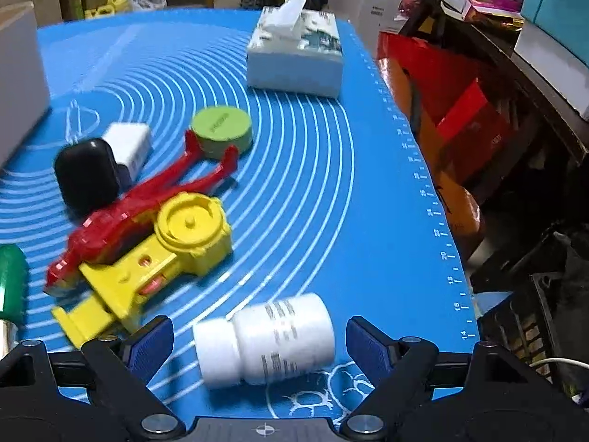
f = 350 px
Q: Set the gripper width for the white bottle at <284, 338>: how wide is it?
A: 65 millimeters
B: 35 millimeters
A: B: 35 millimeters
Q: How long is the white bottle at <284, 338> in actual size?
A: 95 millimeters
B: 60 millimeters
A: B: 60 millimeters
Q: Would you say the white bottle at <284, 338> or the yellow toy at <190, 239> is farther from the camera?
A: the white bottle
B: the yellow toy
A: B: the yellow toy
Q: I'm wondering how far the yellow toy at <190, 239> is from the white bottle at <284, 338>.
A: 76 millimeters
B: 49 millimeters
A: A: 76 millimeters
